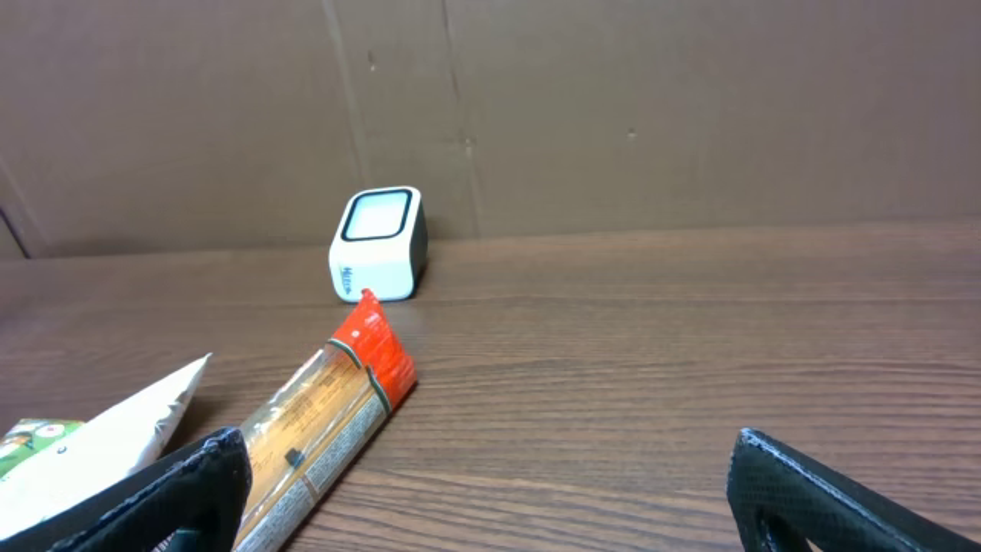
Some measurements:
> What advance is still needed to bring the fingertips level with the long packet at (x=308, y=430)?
Something like 159 mm.
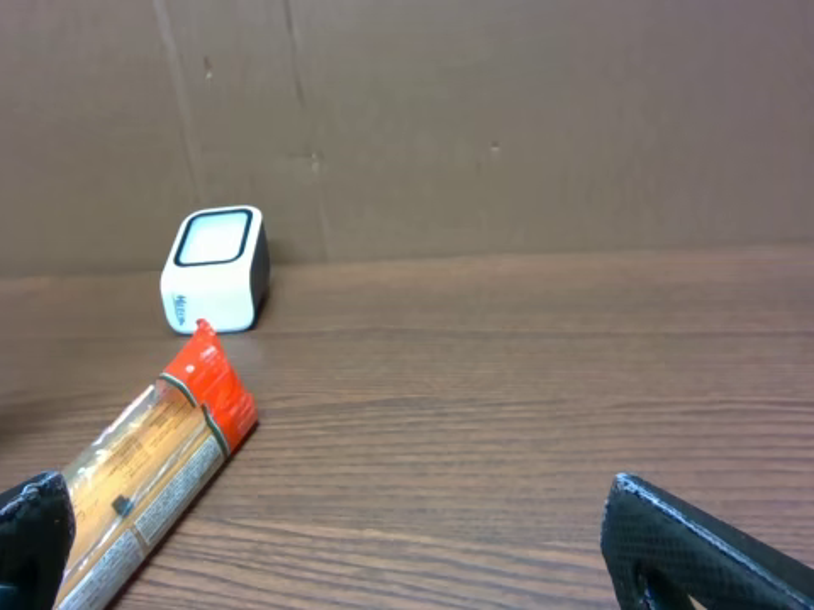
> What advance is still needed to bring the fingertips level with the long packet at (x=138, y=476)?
Something like 158 mm.
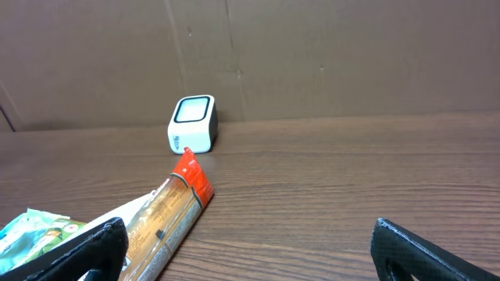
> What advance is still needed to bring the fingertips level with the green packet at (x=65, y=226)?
Something like 175 mm.
